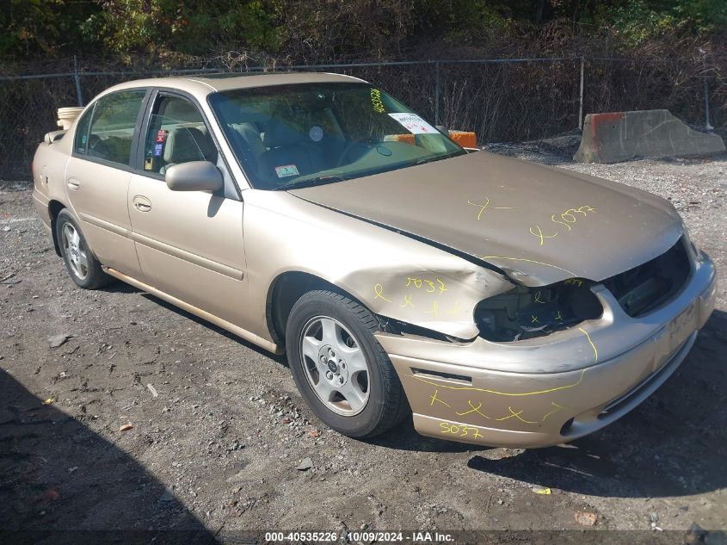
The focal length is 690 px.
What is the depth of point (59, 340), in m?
5.004
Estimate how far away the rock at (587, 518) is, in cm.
287.5
